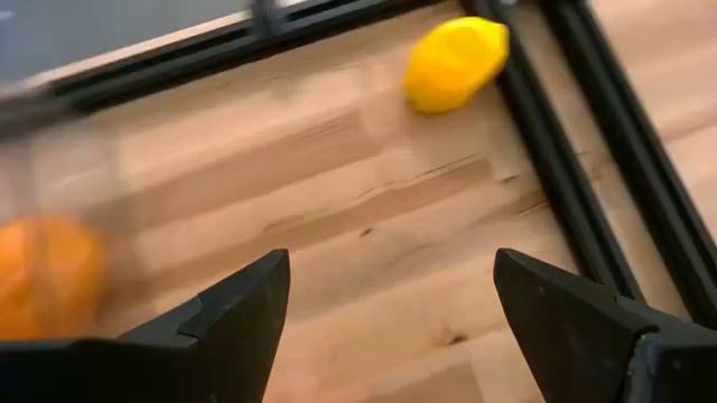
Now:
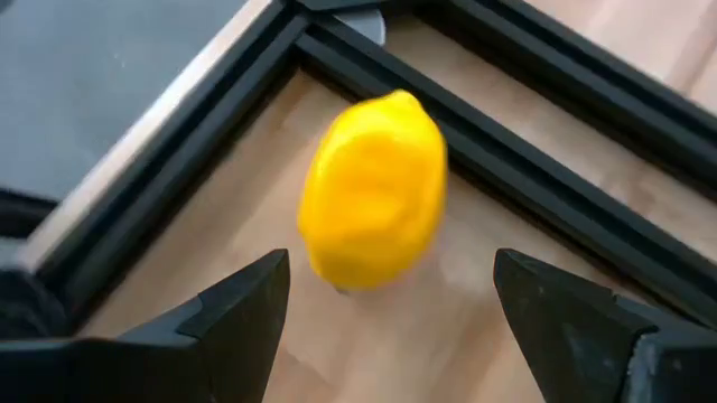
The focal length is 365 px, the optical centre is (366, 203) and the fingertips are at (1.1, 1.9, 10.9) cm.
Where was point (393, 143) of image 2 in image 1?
[475, 35]
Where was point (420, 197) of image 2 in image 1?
[475, 69]
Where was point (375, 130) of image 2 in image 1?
[472, 24]
